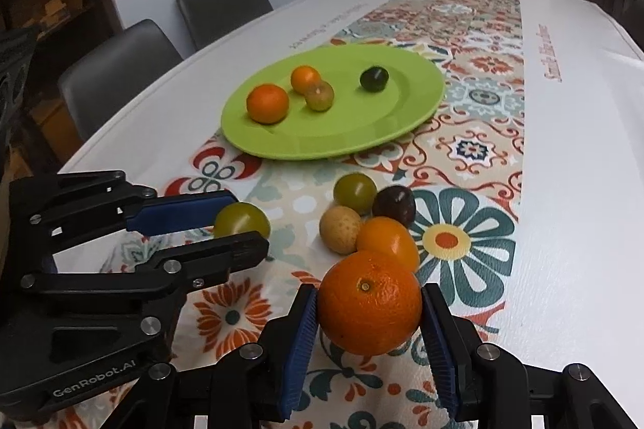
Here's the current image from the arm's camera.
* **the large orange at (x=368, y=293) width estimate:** 0.036 m.
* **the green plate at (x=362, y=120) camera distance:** 0.267 m.
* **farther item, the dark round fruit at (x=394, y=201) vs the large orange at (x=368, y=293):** The dark round fruit.
